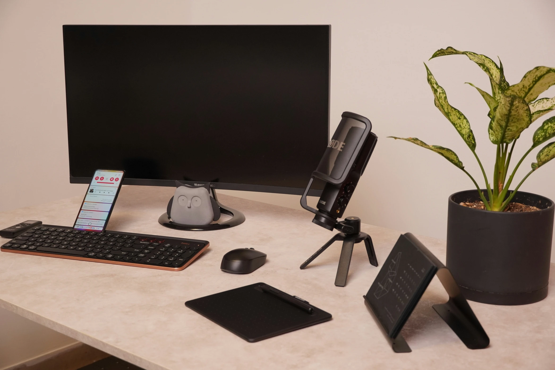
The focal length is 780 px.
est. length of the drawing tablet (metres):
0.22
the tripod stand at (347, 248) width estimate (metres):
0.12
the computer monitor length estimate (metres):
0.52
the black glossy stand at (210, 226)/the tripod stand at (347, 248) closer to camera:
tripod stand
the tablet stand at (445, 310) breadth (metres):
0.13
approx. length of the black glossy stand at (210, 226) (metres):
0.17
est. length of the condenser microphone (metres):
0.19
